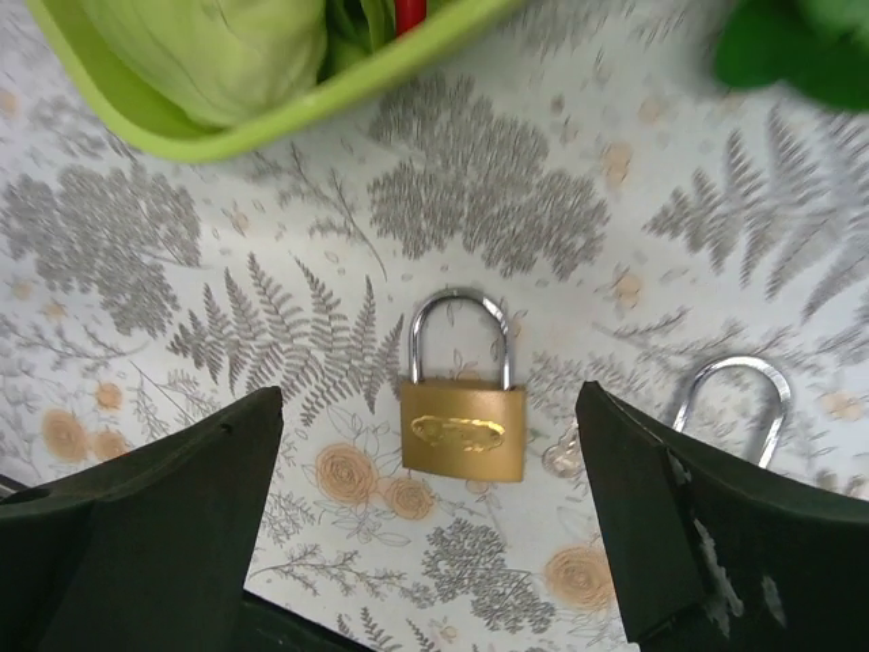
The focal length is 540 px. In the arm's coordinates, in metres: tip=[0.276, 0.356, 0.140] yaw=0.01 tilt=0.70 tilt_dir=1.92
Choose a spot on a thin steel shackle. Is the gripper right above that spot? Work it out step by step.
Thin steel shackle: pixel (471, 295)
Spot straight below the gripper: (502, 315)
Offset right in the image ~ -0.017 m
Offset up in the image ~ 0.010 m
Image right, in the arm's axes = (cos(yaw), sin(yaw)) = (cos(0.01), sin(0.01)) = (1.000, 0.010)
Image up, in the arm's axes = (-sin(yaw), cos(yaw)) = (-0.010, 1.000)
Move = offset right * image right + offset up * image up = -0.017 * (1.000, 0.010) + 0.010 * (-0.010, 1.000) = (-0.017, 0.010) m
Target = tip + move = (0.276, 0.356) + (-0.017, 0.010) = (0.259, 0.366) m
Length of the move = sqrt((-0.017)**2 + 0.010**2) = 0.01972 m
Lined up (within 0.02 m)? 0.01972 < 0.02, so yes
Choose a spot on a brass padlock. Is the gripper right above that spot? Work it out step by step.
Brass padlock: pixel (463, 427)
Spot straight below the gripper: (502, 315)
Offset right in the image ~ -0.017 m
Offset up in the image ~ -0.056 m
Image right, in the arm's axes = (cos(yaw), sin(yaw)) = (cos(0.01), sin(0.01)) = (1.000, 0.010)
Image up, in the arm's axes = (-sin(yaw), cos(yaw)) = (-0.010, 1.000)
Move = offset right * image right + offset up * image up = -0.017 * (1.000, 0.010) + (-0.056) * (-0.010, 1.000) = (-0.016, -0.056) m
Target = tip + move = (0.276, 0.356) + (-0.016, -0.056) = (0.260, 0.300) m
Length of the move = sqrt((-0.016)**2 + (-0.056)**2) = 0.058 m
Lined up (within 0.02 m)? 0.058 >= 0.02, so no
